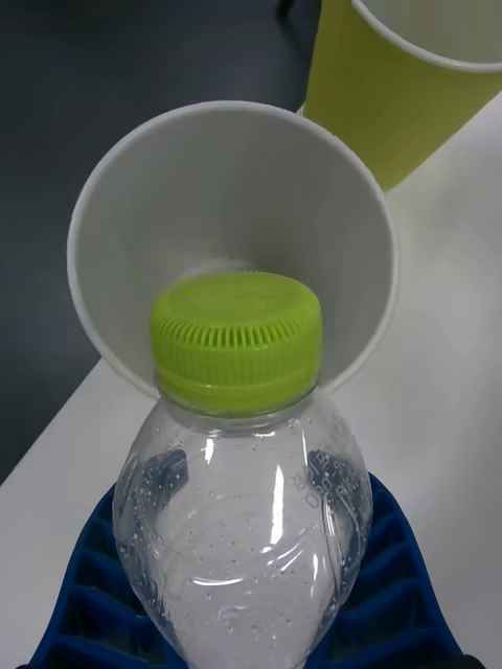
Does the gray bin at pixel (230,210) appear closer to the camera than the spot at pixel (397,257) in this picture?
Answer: no
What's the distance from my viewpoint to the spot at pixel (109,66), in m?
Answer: 1.324 m
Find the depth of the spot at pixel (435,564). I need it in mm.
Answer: 455 mm
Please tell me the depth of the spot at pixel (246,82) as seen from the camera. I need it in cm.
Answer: 132.5 cm
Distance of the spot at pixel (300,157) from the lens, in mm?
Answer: 296 mm
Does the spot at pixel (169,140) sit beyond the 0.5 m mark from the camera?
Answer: no
